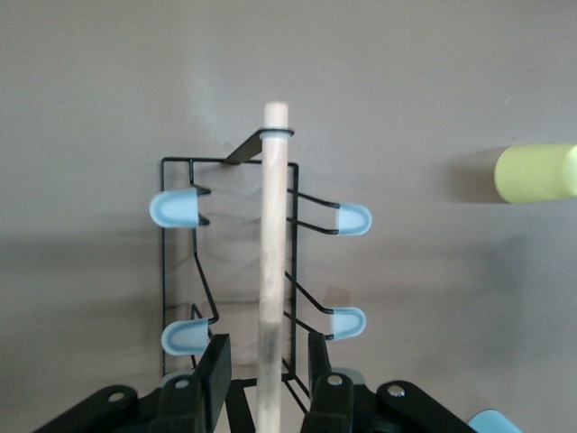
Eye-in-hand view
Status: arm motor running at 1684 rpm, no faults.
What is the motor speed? 1684 rpm
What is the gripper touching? The black gripper's fingers are right by a black wire rack and a pale rod, but it isn't clear whether they are touching either.
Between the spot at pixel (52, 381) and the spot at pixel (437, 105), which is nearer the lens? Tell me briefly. The spot at pixel (52, 381), by the look of it.
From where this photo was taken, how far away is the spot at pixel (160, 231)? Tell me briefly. About 333 mm from the camera.
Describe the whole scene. A black wire rack with light blue tips sits against a plain grey surface, with a pale rod running up its middle. A yellow-green rounded object is at the right, and part of a light blue object shows at the bottom right. Black gripper fingers reach in from the bottom.
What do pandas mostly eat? Giant pandas mostly eat bamboo.
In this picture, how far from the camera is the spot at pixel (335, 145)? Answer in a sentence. I'd estimate 378 mm.
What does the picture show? It shows a black gripper near a black wire rack with light blue tips and a pale upright rod, on a plain grey surface.
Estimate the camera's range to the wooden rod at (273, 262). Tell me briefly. About 185 mm.
